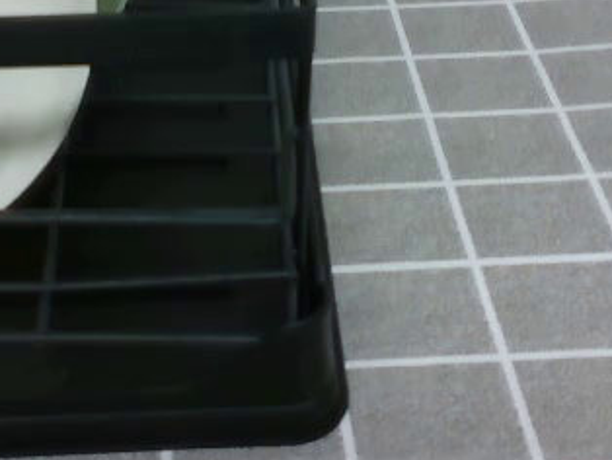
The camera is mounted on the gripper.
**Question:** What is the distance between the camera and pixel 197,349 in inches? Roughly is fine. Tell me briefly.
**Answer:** In camera coordinates, pixel 197,349 has a depth of 12 inches.

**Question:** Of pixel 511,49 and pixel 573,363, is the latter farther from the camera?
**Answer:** No.

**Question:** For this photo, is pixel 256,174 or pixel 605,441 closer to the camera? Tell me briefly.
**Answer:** From the camera's viewpoint, the closer of pixel 256,174 and pixel 605,441 is pixel 605,441.

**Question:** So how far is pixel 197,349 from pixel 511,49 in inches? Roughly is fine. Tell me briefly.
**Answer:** Between pixel 197,349 and pixel 511,49, the distance is 9 inches.

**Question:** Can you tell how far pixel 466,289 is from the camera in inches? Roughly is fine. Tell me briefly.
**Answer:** Pixel 466,289 is at a depth of 15 inches.

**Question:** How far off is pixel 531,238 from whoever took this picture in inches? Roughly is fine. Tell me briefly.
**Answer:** Looking through the camera, pixel 531,238 is about 15 inches away.

